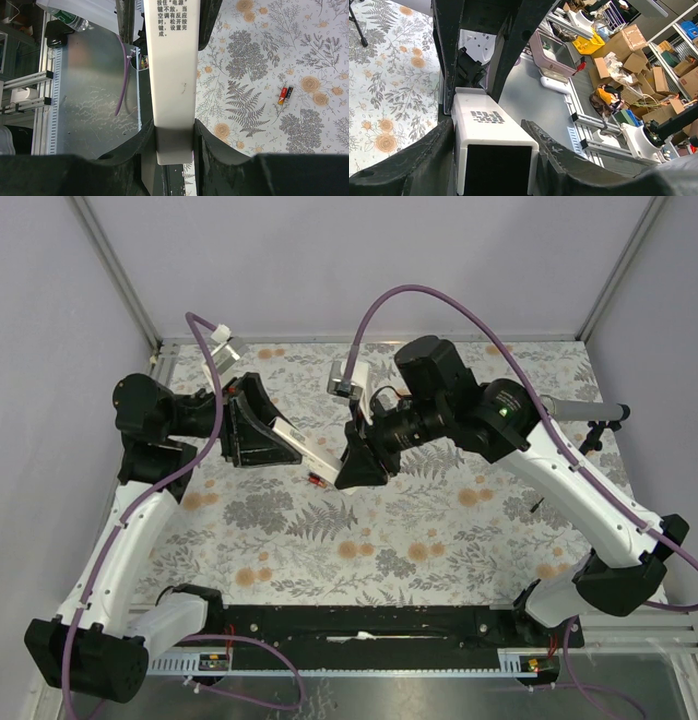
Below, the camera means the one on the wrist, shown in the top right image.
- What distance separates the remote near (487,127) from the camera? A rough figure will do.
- About 110 millimeters
